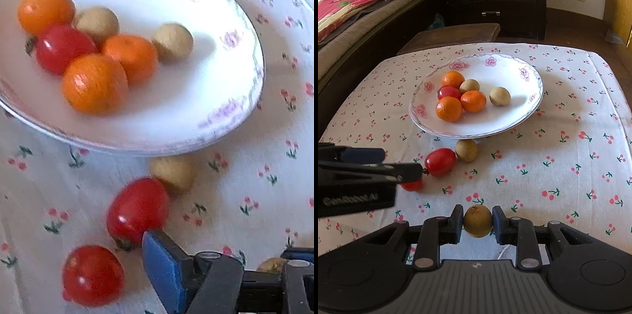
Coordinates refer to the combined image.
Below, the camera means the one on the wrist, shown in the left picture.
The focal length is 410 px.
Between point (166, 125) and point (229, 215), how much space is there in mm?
64

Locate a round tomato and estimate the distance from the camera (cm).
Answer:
(92, 275), 17.3 cm

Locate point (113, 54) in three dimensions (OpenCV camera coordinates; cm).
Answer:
(-2.4, -5.9, 23.0)

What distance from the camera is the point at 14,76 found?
0.221 meters

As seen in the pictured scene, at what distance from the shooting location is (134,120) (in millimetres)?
238

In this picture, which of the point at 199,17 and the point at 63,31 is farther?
the point at 199,17

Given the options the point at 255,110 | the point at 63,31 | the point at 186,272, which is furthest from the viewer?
the point at 255,110

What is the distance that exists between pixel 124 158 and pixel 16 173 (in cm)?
6.1

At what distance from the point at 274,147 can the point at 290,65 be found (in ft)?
0.270

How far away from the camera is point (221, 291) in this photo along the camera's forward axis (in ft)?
0.290

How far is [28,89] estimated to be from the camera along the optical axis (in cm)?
22.0

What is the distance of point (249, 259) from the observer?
22.4cm

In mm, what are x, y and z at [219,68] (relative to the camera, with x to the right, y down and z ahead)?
(43, -58, 269)

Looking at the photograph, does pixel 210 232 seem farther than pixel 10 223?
Yes

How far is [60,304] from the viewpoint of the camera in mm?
182

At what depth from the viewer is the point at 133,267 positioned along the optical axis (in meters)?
0.202

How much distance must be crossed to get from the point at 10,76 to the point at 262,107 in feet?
0.558

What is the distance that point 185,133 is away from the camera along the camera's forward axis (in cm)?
23.0
